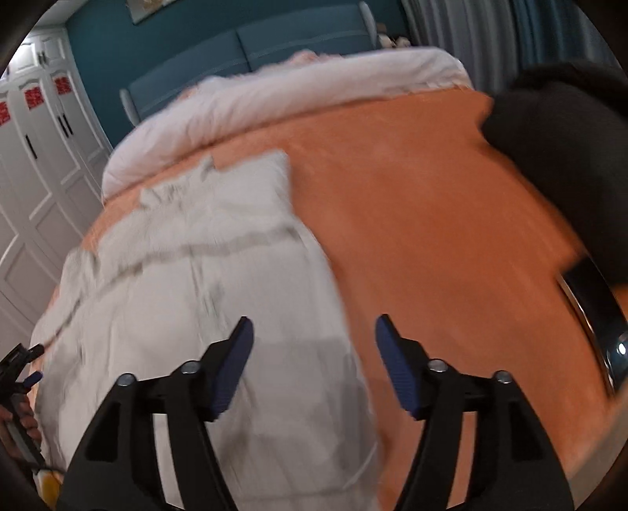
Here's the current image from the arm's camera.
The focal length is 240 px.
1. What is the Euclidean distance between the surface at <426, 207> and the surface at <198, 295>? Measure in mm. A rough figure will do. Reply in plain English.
Around 278 millimetres, point to point.
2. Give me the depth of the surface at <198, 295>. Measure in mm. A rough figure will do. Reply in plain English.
Looks like 203 millimetres.
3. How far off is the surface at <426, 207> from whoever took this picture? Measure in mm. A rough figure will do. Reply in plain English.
I'd say 281 millimetres.
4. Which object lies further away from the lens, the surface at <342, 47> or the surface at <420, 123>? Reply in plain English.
The surface at <342, 47>, I'd say.
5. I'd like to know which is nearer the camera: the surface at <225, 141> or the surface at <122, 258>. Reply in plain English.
The surface at <122, 258> is in front.
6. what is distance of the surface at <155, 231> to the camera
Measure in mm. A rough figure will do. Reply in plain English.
About 339 millimetres.
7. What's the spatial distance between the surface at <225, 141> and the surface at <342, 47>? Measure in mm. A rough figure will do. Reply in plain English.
~1224 millimetres
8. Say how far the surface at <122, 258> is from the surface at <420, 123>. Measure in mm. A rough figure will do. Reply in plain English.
682 millimetres or so.
